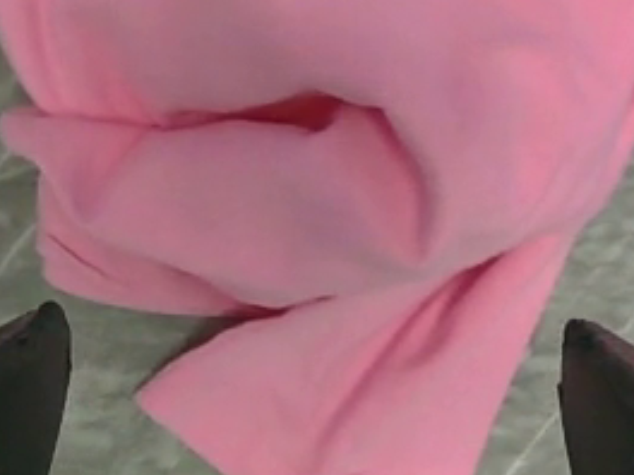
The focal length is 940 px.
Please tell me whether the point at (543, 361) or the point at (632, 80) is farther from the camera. point at (543, 361)
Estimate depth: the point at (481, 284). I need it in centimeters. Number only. 38.5
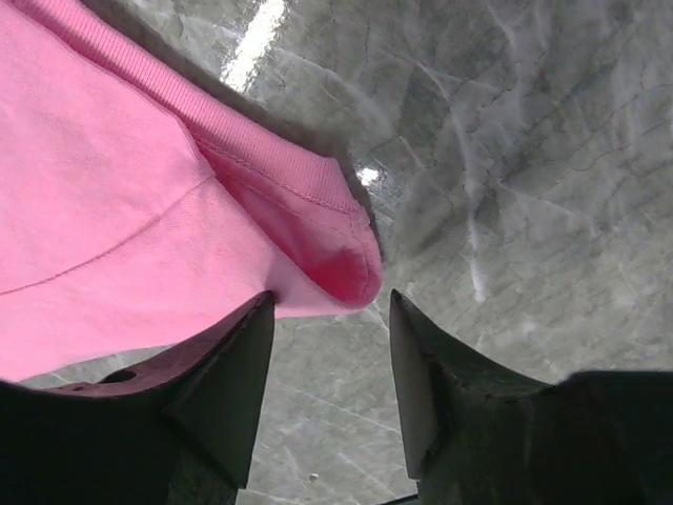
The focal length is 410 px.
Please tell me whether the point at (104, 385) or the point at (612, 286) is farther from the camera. point at (612, 286)
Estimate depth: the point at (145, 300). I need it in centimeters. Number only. 17.3
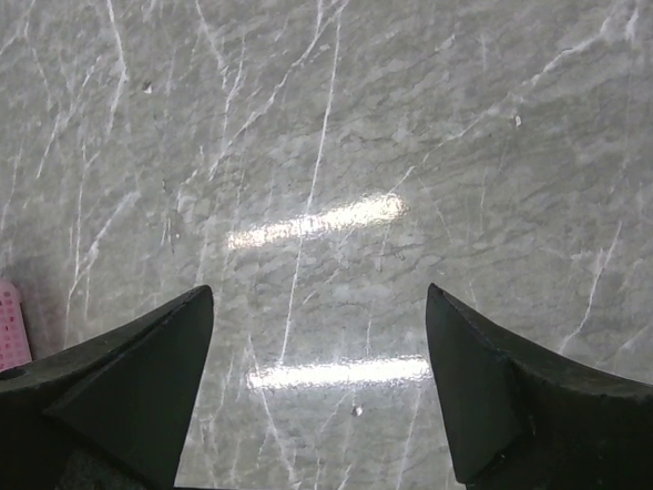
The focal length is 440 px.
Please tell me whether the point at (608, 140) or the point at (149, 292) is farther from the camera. point at (149, 292)
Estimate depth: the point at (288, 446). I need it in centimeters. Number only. 39.5
